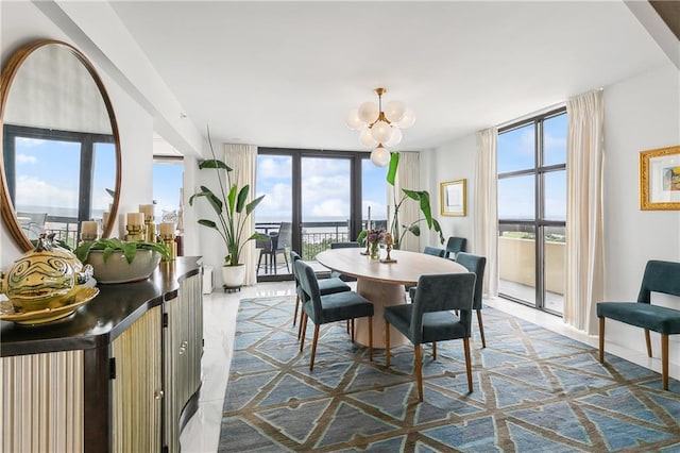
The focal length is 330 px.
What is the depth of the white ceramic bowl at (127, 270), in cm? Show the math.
Edges: (87, 262), (160, 261)
True size ~ 33.9 cm
Size in pixels = sqrt((160 - 87)**2 + (262 - 261)**2) = 73 px
Distance = focal length * true size / size in pixels = 330 * 33.9 / 73 = 153.2 cm
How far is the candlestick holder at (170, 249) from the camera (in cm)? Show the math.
Edges: (166, 234), (173, 261)
True size ~ 19.9 cm
Size in pixels = sqrt((173 - 166)**2 + (261 - 234)**2) = 28 px
Distance = focal length * true size / size in pixels = 330 * 19.9 / 28 = 234.5 cm
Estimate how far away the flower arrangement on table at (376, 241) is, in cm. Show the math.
Edges: (375, 229), (375, 259)
True size ~ 31.7 cm
Size in pixels = 259 - 229 = 30 px
Distance = focal length * true size / size in pixels = 330 * 31.7 / 30 = 348.7 cm
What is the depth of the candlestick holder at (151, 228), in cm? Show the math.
Edges: (150, 215), (152, 242)
True size ~ 18.8 cm
Size in pixels = sqrt((152 - 150)**2 + (242 - 215)**2) = 27 px
Distance = focal length * true size / size in pixels = 330 * 18.8 / 27 = 229.8 cm
